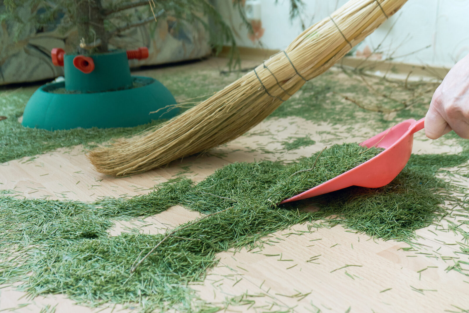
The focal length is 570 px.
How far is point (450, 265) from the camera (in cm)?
71.8
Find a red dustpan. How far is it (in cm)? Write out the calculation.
Pixel: (376, 164)
Edge pixels: (280, 202), (422, 127)
Size in the image = sqrt((422 - 280)**2 + (202 - 127)**2) = 161 px
Real size ~ 22.9 cm
Depth = focal length * real size / size in the image = 570 * 22.9 / 161 = 81.1 cm
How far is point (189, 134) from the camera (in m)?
0.965
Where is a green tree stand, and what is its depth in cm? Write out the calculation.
Pixel: (98, 94)
Edge pixels: (29, 100), (168, 90)
Size in the image = sqrt((168 - 29)**2 + (100 - 90)**2) = 139 px
Real size ~ 29.8 cm
Depth = focal length * real size / size in the image = 570 * 29.8 / 139 = 122.2 cm
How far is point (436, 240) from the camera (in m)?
0.760
